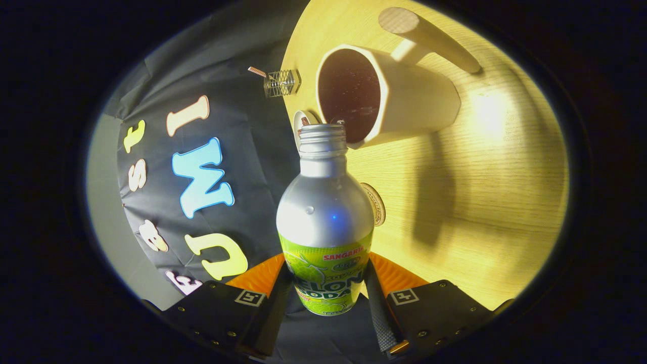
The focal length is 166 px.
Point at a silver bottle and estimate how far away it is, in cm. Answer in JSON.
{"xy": [323, 202], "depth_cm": 8.6}
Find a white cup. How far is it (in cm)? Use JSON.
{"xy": [409, 101], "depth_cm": 8.8}
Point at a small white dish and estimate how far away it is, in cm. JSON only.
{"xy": [302, 121], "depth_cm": 44.6}
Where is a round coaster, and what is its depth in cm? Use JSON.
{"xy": [376, 203], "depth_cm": 32.1}
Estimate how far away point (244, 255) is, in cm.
64.9
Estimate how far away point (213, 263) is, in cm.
59.3
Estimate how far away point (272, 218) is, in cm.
69.1
